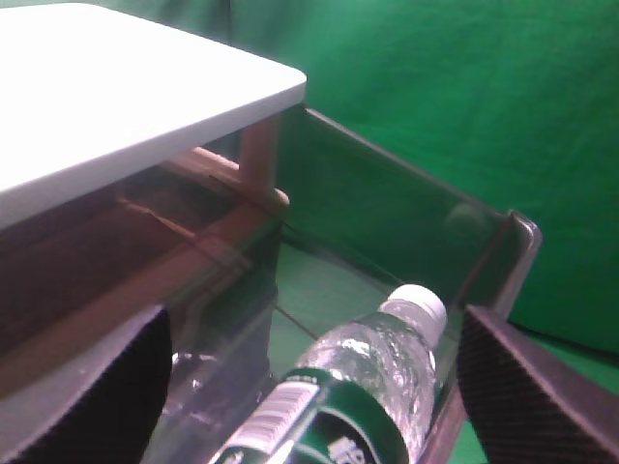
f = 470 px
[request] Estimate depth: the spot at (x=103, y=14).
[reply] 39.3 centimeters
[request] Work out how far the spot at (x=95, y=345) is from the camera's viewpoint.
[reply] 21.9 centimeters
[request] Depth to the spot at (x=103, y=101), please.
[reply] 24.1 centimeters
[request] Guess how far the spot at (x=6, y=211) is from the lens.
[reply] 16.7 centimeters
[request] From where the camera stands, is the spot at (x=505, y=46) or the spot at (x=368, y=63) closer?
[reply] the spot at (x=505, y=46)
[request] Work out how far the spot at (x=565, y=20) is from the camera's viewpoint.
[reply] 39.4 centimeters
